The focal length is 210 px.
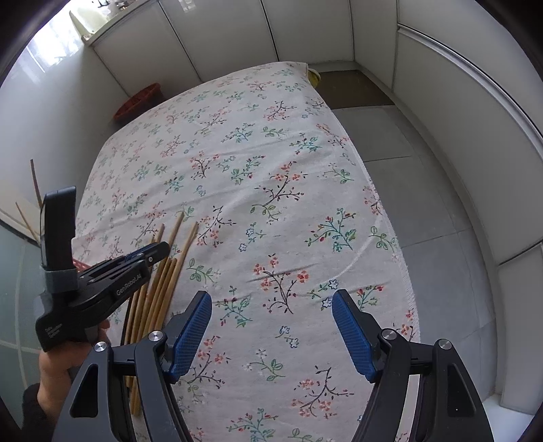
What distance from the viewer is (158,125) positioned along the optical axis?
377 mm

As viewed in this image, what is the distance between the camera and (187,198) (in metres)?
0.269

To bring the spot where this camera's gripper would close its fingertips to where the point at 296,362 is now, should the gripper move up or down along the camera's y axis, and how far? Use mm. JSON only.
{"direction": "down", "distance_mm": 74}

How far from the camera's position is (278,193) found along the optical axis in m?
0.235

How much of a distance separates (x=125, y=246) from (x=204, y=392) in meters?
0.242

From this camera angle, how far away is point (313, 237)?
0.206 meters

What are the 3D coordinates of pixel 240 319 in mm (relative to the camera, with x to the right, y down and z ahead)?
(-31, 77, 192)

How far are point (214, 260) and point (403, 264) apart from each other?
0.199m

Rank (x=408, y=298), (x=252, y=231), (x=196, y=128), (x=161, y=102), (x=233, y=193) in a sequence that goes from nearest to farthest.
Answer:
(x=408, y=298)
(x=252, y=231)
(x=233, y=193)
(x=196, y=128)
(x=161, y=102)

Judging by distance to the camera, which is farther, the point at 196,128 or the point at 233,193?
the point at 196,128

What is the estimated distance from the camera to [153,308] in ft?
0.702

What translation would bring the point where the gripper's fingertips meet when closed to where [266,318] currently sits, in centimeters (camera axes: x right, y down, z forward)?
(-0.7, 3.7, 5.7)

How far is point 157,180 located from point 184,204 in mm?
91

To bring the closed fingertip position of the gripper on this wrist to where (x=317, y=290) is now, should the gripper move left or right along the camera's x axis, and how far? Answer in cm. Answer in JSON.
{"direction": "right", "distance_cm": 4.0}

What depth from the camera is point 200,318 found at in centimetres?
9.6

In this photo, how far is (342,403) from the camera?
13.7cm

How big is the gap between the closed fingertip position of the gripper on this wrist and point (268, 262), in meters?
0.078

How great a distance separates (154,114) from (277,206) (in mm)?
458

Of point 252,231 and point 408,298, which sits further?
point 252,231

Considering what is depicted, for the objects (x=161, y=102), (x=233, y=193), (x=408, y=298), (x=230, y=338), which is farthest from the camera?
(x=161, y=102)

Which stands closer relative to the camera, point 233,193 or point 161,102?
point 233,193

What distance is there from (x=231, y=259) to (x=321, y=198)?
0.381 feet

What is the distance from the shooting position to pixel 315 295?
0.184 meters

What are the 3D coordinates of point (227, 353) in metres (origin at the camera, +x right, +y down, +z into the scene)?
(-0.044, 0.112, 0.181)

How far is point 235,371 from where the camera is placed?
0.172 m

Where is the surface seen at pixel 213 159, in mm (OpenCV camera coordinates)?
(-86, -117, 284)

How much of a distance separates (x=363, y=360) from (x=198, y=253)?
0.668 ft
